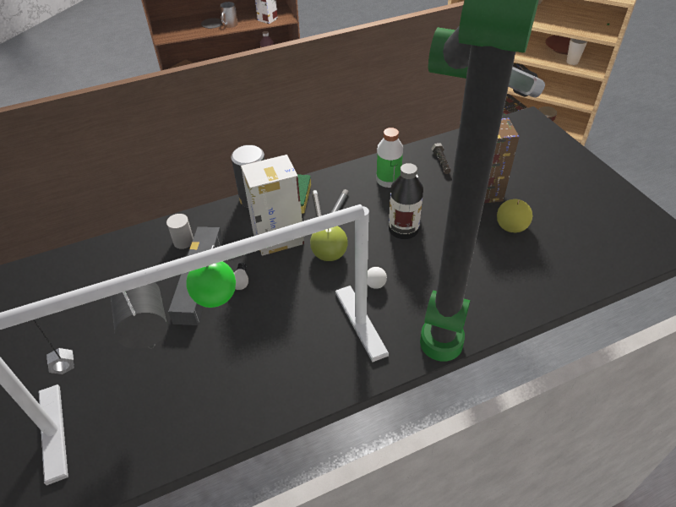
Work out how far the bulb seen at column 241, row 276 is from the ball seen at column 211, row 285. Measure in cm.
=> That's roughly 28.9 cm.
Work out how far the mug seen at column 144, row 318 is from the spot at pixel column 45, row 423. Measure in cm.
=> That's roughly 23.8 cm.
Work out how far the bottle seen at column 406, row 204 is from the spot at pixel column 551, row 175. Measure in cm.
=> That's roughly 40.5 cm.
